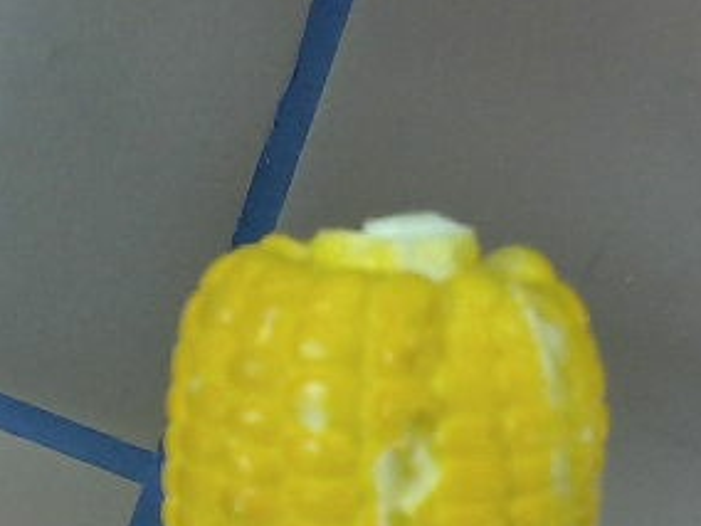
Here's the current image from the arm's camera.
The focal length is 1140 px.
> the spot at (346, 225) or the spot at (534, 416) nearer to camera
the spot at (534, 416)
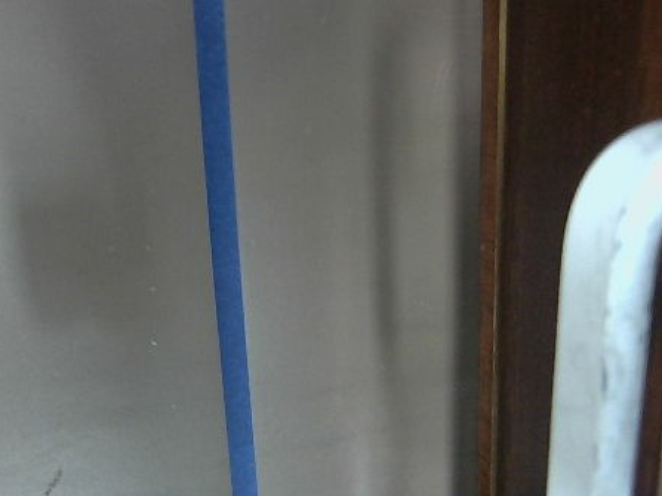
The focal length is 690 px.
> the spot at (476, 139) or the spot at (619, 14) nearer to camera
the spot at (619, 14)
